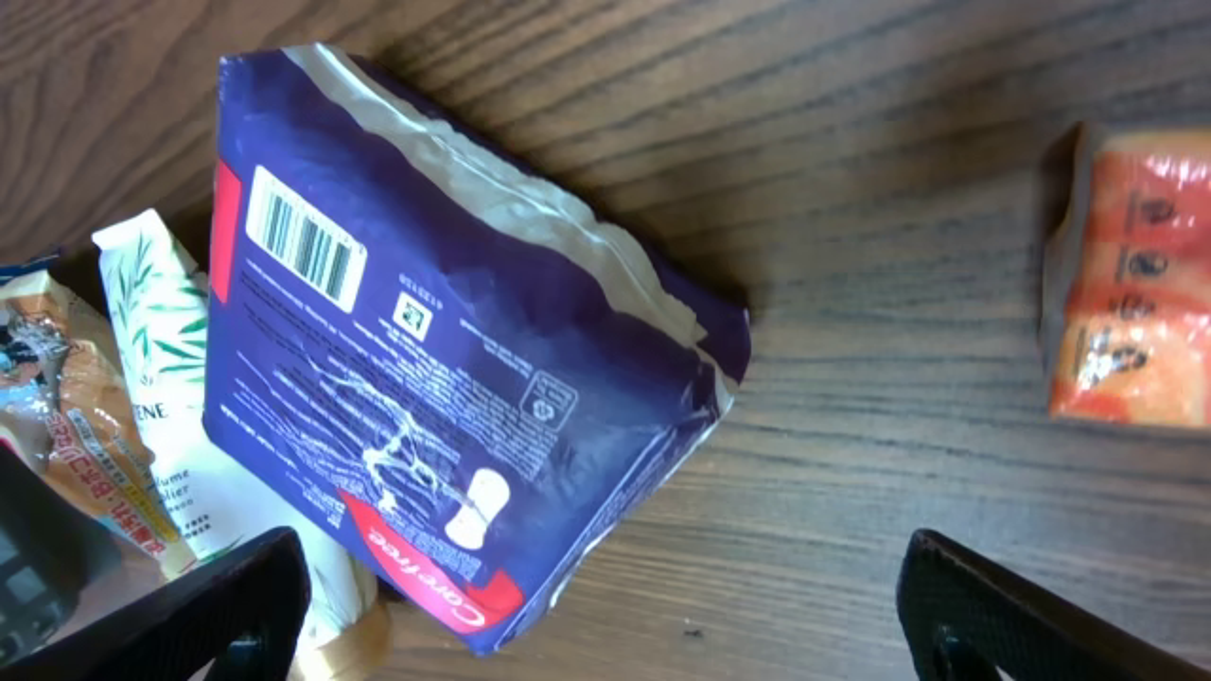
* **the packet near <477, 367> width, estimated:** 0.120 meters
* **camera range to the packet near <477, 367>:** 0.127 meters
